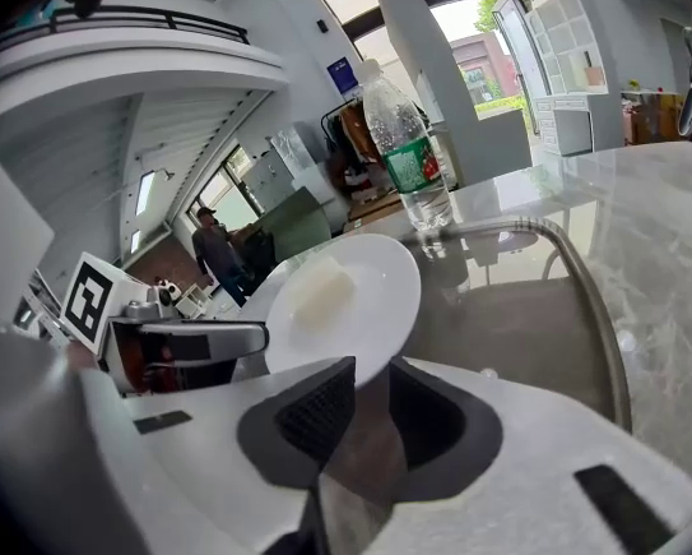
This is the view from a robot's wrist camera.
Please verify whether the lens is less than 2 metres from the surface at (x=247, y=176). No.
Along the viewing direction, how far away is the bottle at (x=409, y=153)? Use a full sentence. The bottle at (x=409, y=153) is at a depth of 0.19 metres.
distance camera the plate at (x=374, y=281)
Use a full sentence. Seen from the camera, the plate at (x=374, y=281) lies at a depth of 0.16 metres.
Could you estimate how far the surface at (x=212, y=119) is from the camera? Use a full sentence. The surface at (x=212, y=119) has a depth from the camera of 2.16 metres.
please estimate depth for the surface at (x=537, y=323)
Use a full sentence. The distance from the camera to the surface at (x=537, y=323) comes out to 0.09 metres.
